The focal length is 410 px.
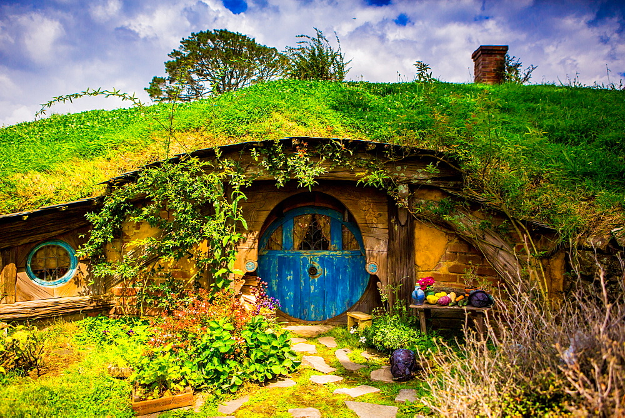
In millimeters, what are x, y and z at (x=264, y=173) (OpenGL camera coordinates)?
(-756, 561, -6320)

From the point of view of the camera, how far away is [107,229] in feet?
20.2

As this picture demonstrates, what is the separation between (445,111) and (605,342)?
252 inches

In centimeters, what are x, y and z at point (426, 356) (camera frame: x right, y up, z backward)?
(142, -184, -506)

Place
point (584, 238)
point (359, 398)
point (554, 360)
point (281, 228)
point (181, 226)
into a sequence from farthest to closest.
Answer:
point (281, 228) > point (181, 226) > point (584, 238) > point (359, 398) > point (554, 360)

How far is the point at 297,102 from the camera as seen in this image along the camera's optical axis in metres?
8.77

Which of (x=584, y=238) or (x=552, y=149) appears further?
(x=552, y=149)

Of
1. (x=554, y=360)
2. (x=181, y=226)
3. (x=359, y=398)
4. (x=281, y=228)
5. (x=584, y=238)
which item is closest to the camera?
(x=554, y=360)

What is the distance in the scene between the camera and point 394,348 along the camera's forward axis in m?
5.46

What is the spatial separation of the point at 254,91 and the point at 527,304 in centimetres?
799

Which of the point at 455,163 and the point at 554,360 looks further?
the point at 455,163

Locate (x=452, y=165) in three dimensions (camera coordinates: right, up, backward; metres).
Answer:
(2.07, 0.64, -6.00)

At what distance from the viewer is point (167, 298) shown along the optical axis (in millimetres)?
6102

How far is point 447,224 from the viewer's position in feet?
20.6

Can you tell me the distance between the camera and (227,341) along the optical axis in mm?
4512

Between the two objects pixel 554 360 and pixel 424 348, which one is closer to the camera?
pixel 554 360

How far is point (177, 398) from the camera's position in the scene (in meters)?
3.94

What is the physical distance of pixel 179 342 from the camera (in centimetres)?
473

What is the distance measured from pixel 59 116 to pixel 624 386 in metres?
12.2

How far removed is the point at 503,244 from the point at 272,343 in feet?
11.8

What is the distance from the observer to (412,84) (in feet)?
33.0

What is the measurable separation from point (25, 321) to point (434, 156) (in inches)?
255

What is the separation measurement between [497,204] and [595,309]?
3.10 m
